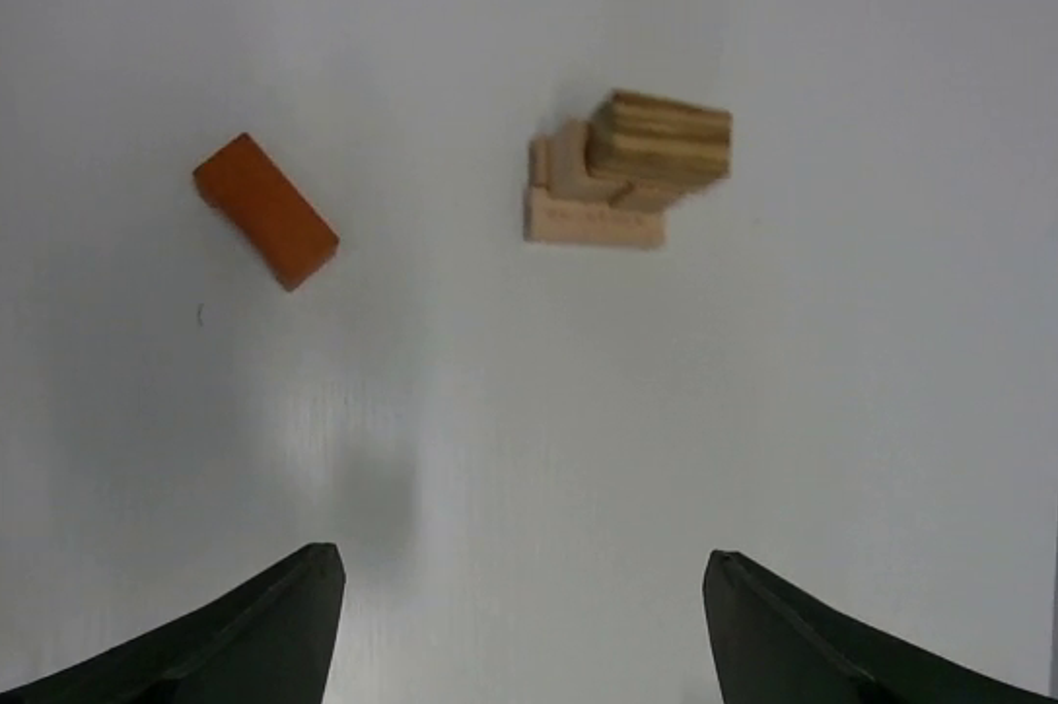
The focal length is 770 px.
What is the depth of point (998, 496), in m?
0.51
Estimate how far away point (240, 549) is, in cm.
35.8
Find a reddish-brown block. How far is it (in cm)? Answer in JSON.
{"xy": [240, 181], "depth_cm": 32.7}
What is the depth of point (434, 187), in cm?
38.0
